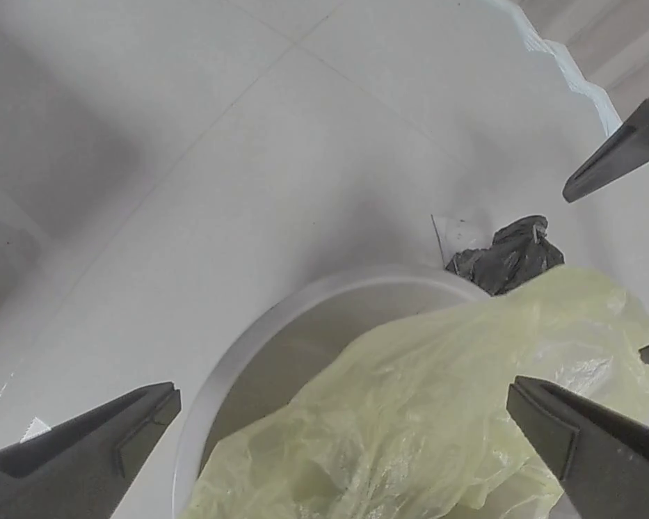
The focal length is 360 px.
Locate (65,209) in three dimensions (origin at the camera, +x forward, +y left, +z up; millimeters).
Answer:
(345, 287, 48)

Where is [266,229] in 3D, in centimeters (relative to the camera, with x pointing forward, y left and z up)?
(42.5, 6.9, 3.5)

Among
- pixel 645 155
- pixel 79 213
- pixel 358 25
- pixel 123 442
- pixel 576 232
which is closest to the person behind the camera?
pixel 123 442

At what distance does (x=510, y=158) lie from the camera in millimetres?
627

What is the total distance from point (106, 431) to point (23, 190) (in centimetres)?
40.5

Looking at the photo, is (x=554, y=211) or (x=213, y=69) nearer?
(x=213, y=69)

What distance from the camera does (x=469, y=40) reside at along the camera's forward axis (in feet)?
2.283

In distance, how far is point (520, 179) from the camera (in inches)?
24.46

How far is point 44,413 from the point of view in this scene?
0.295m

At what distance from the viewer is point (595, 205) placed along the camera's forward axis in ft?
2.350

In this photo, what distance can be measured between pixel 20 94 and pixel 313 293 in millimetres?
472

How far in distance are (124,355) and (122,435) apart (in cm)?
31.2

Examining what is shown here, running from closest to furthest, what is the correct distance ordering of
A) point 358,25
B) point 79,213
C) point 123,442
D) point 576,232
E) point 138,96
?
1. point 123,442
2. point 79,213
3. point 138,96
4. point 358,25
5. point 576,232

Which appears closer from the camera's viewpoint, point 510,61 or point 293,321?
point 293,321

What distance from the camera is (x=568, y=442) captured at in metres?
0.067

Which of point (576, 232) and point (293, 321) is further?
point (576, 232)

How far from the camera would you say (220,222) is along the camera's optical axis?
0.407 meters

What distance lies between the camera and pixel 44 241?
1.082 feet

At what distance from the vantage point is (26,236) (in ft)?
1.058

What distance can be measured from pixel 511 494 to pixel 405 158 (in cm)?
45.0

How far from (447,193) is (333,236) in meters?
0.215

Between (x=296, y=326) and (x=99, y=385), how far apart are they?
27.4 cm

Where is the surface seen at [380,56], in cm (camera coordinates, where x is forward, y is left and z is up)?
(57.3, -10.1, 35.9)
